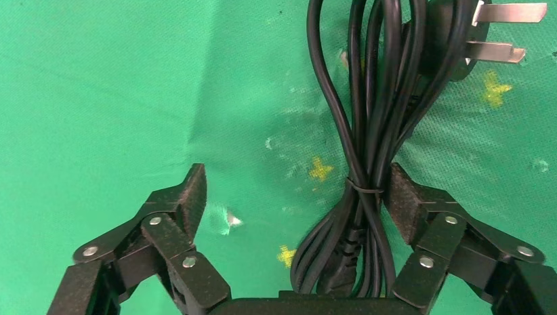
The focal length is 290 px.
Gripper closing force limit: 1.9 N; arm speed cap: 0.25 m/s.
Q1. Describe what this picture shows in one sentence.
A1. A bundled black power cord with a two-prong plug lies on a green cloth with yellow marks, between the two black fingers of a gripper.

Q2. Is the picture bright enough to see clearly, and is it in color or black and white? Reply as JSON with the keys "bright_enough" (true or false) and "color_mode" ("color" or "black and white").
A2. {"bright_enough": true, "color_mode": "color"}

Q3. Estimate how far from the lens the green cloth at (89, 75) is.
A3. 7.7 inches

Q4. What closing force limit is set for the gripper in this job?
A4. 1.9 N

Q5. Not the pixel distance, the real one: how far is the spot at (402, 161) from the spot at (507, 261)?
A5. 3.6 inches

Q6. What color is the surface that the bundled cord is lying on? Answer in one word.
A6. Green

